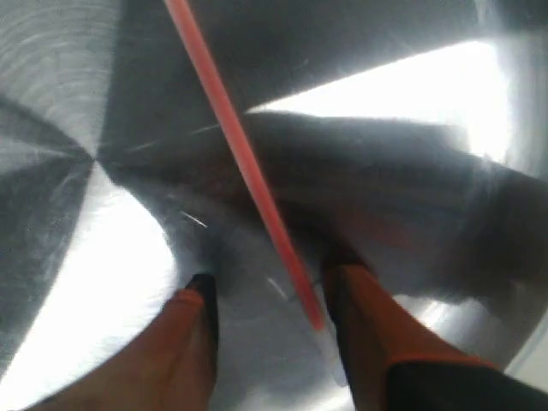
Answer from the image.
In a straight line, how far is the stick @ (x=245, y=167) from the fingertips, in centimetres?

4.2 cm

